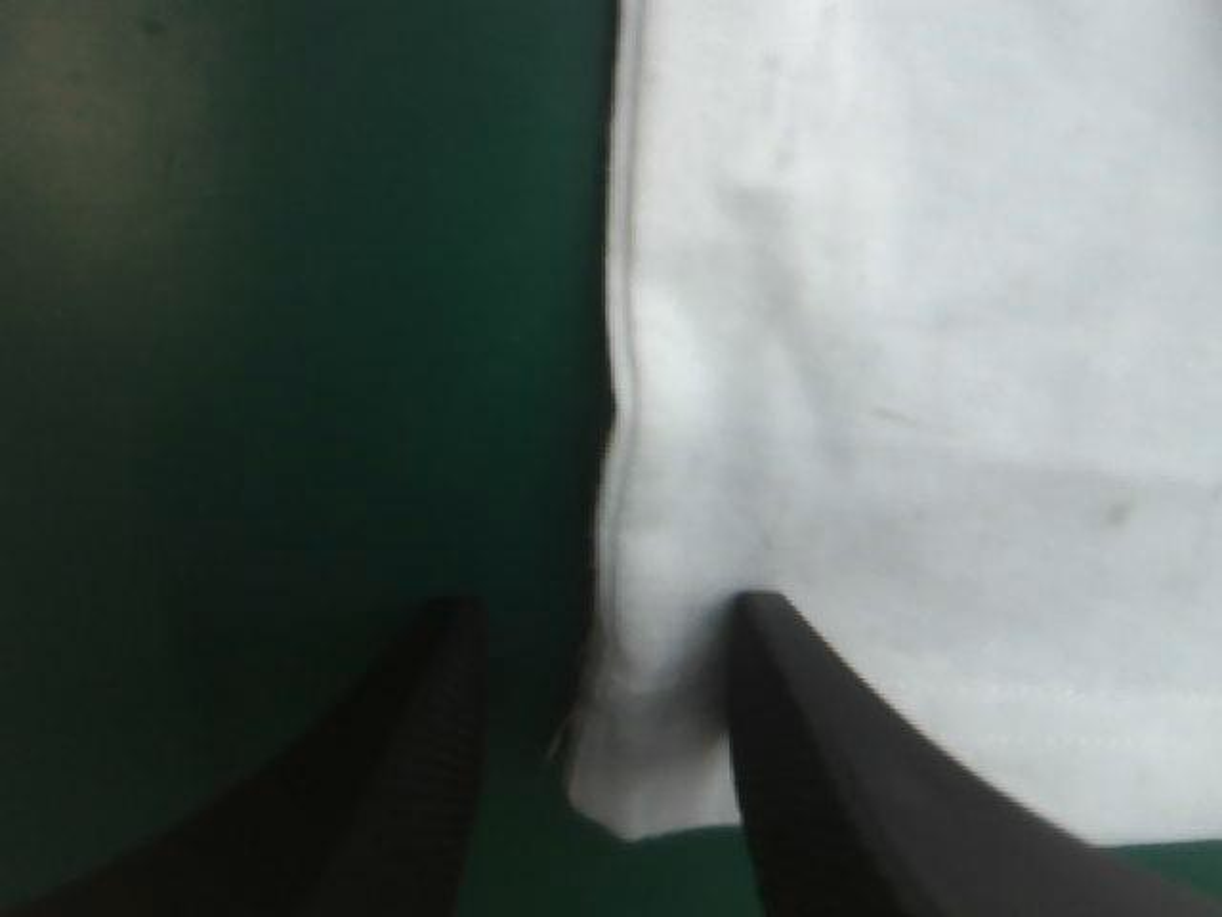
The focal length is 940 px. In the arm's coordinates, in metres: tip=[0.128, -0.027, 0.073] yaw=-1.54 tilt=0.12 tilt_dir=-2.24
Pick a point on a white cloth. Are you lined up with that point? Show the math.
White cloth: pixel (917, 383)
Where the gripper would land: (615, 655)
Gap right in the image ≈ 0.036 m
Gap up in the image ≈ 0.035 m
Image right, in the arm's axes = (cos(yaw), sin(yaw)) = (cos(-1.54), sin(-1.54)) = (0.031, -1.000)
Image up, in the arm's axes = (-sin(yaw), cos(yaw)) = (1.000, 0.031)
Move = gap right × image right + gap up × image up = 0.036 × (0.031, -1.000) + 0.035 × (1.000, 0.031) = (0.036, -0.035) m
Target = tip + move = (0.128, -0.027) + (0.036, -0.035) = (0.164, -0.062) m
Length of the move = √(0.036² + (-0.035)²) = 0.050 m
Lined up (within 0.02 m)? 0.050 ≥ 0.02, so no
